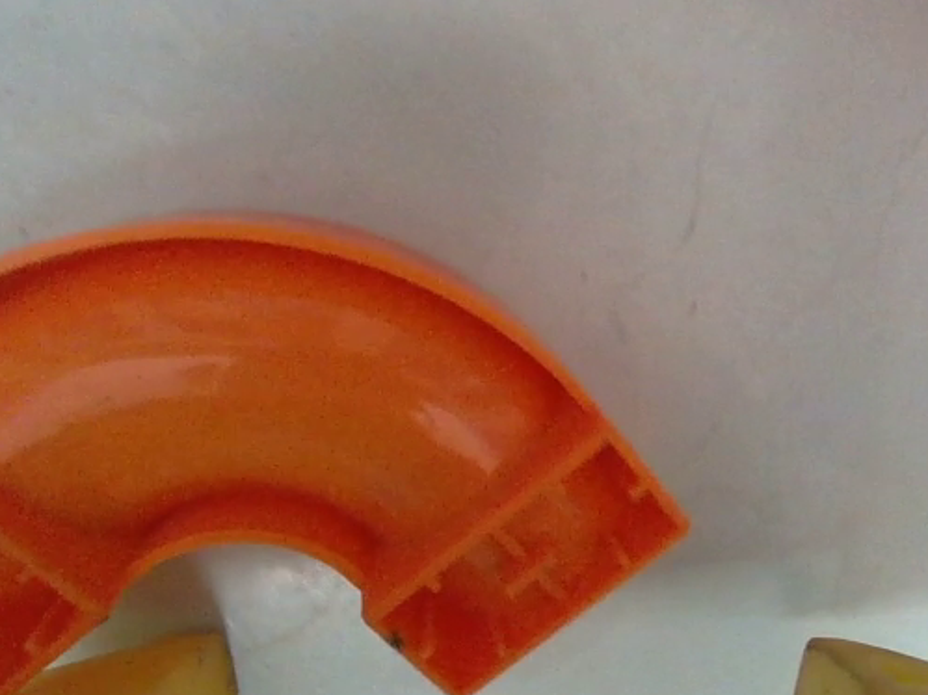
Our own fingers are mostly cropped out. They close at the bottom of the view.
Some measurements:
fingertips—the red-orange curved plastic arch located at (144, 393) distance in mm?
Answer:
56 millimeters
